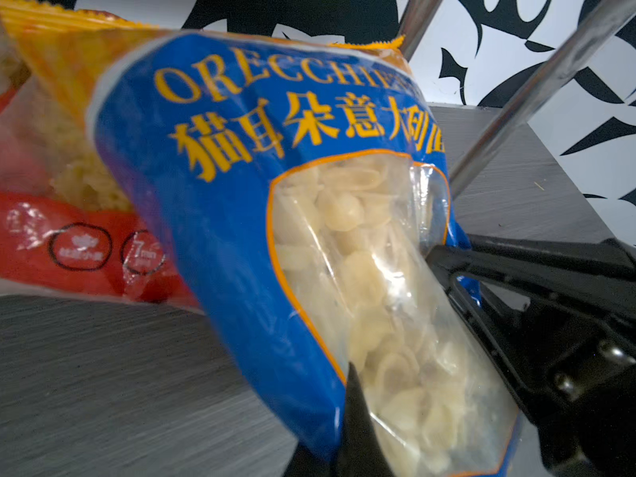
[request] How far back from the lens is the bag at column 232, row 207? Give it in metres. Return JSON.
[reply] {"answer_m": 0.077}
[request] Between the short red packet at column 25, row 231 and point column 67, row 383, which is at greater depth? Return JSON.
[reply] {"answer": "point column 67, row 383"}
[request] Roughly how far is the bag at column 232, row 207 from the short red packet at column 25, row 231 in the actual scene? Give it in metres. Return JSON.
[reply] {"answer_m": 0.103}
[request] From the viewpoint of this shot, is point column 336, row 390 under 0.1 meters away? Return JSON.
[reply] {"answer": true}
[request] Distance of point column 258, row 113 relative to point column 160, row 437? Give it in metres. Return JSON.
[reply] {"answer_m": 0.225}
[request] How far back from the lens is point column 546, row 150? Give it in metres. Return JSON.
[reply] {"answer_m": 0.566}
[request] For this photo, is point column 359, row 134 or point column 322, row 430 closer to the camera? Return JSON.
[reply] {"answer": "point column 322, row 430"}
